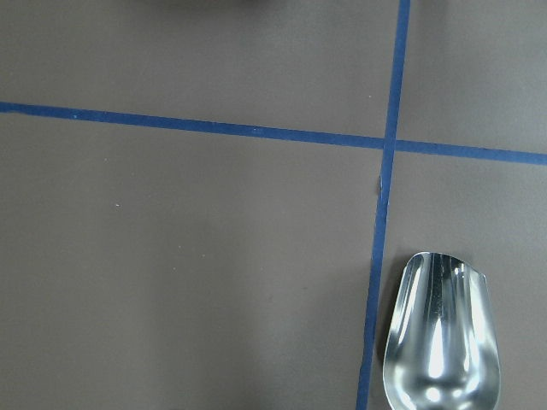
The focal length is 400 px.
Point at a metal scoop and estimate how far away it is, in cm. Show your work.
Location: (441, 360)
Opposite edges: (390, 330), (493, 330)
Size in pixels = 493 - 390 = 103 px
Real size ≈ 9.0 cm
Depth = focal length × real size / size in pixels = 400 × 9.0 / 103 = 35.0 cm
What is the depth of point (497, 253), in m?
0.356
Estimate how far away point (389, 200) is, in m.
0.355
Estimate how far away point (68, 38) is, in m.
0.357
